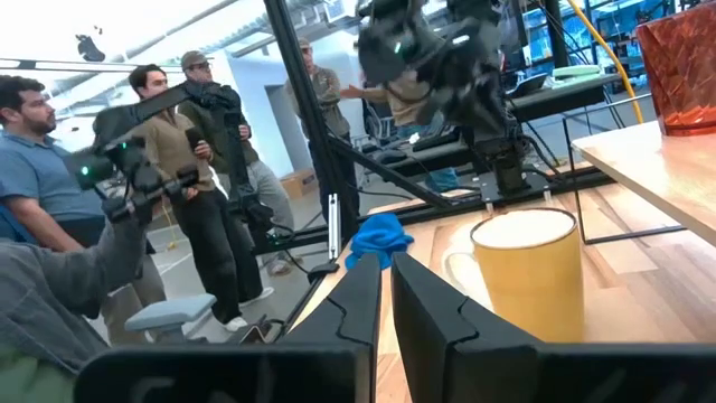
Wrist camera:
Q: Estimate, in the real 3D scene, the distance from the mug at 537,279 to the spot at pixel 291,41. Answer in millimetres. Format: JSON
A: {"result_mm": 635}
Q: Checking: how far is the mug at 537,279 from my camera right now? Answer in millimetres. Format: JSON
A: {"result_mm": 299}
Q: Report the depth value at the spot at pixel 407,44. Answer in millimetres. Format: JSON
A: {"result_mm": 497}
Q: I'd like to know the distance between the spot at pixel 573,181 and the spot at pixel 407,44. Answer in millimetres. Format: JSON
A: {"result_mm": 406}
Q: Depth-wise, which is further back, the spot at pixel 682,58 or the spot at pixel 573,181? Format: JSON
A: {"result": "spot at pixel 573,181"}
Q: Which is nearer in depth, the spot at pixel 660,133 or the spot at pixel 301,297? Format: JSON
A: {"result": "spot at pixel 660,133"}
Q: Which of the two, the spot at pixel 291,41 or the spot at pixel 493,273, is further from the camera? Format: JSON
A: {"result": "spot at pixel 291,41"}
